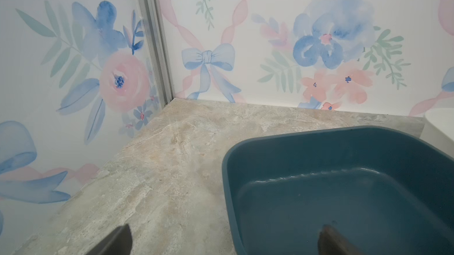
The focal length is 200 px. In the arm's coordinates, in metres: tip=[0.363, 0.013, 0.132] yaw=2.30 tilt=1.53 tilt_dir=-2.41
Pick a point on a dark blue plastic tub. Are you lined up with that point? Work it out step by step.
Dark blue plastic tub: at (365, 180)
Going straight down, the gripper lands: below the image
Offset right in the image ≈ 0.189 m
Offset up in the image ≈ 0.138 m
Image right, in the arm's axes = (cos(yaw), sin(yaw)) = (cos(2.30), sin(2.30)) = (-0.666, 0.746)
Image up, in the arm's axes = (-sin(yaw), cos(yaw)) = (-0.746, -0.666)
Move = offset right · image right + offset up · image up = 0.189 · (-0.666, 0.746) + 0.138 · (-0.746, -0.666) = (-0.229, 0.049) m
Target = tip + move = (0.363, 0.013) + (-0.229, 0.049) = (0.134, 0.062) m
Distance to move = √((-0.229)² + 0.049²) = 0.234 m
Lined up (within 0.02 m)? 0.234 ≥ 0.02, so no
